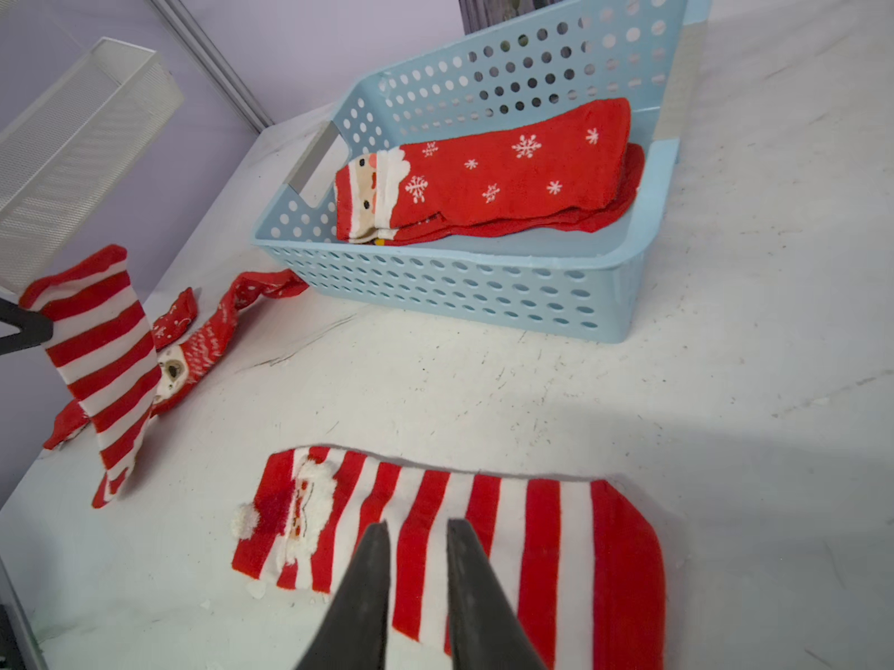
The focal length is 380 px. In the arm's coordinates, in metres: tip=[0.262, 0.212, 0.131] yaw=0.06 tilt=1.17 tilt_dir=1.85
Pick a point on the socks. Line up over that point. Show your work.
Socks: pixel (552, 540)
Spot straight below the gripper: (522, 583)
Gap right in the picture ≈ 0.017 m
Gap up in the picture ≈ 0.016 m
Picture right, in the arm's axes = (cos(yaw), sin(yaw)) = (cos(0.06), sin(0.06)) = (0.998, 0.060)
Picture up, in the arm's axes = (-sin(yaw), cos(yaw)) = (-0.060, 0.998)
Move = gap right × picture right + gap up × picture up = 0.017 × (0.998, 0.060) + 0.016 × (-0.060, 0.998) = (0.016, 0.017) m
Target = tip + move = (0.262, 0.212) + (0.016, 0.017) = (0.278, 0.229) m
Distance to move = √(0.016² + 0.017²) = 0.023 m
Already lined up (within 0.02 m)? 0.023 ≥ 0.02, so no
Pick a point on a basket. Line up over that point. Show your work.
Basket: pixel (435, 283)
Spot straight below the gripper: (522, 583)
Gap right in the picture ≈ -0.018 m
Gap up in the picture ≈ 0.145 m
Picture right, in the arm's axes = (cos(yaw), sin(yaw)) = (cos(0.06), sin(0.06)) = (0.998, 0.060)
Picture up, in the arm's axes = (-sin(yaw), cos(yaw)) = (-0.060, 0.998)
Move = gap right × picture right + gap up × picture up = -0.018 × (0.998, 0.060) + 0.145 × (-0.060, 0.998) = (-0.027, 0.144) m
Target = tip + move = (0.262, 0.212) + (-0.027, 0.144) = (0.235, 0.356) m
Distance to move = √((-0.027)² + 0.144²) = 0.147 m
Already lined up (within 0.02 m)? 0.147 ≥ 0.02, so no
